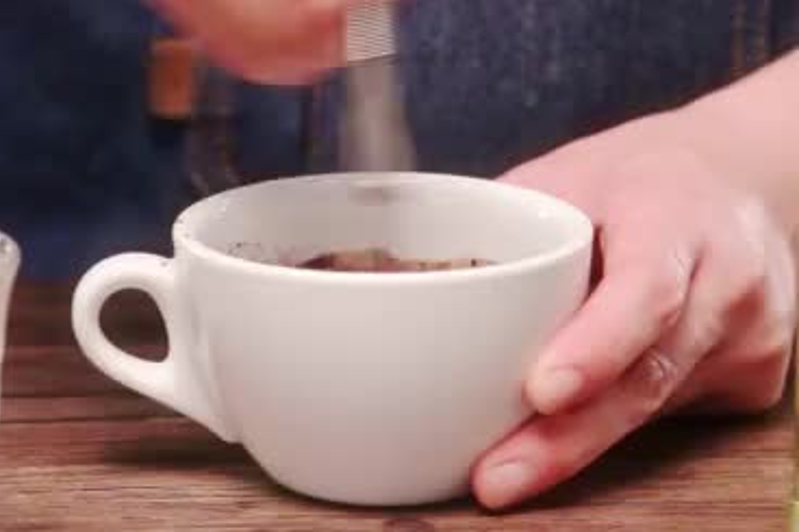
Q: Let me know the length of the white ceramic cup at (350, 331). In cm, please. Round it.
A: 12
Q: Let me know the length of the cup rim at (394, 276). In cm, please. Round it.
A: 10
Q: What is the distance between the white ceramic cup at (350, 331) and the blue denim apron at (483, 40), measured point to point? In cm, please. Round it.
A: 31
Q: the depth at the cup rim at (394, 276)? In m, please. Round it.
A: 0.70
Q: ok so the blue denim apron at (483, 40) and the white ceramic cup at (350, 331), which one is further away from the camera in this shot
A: blue denim apron
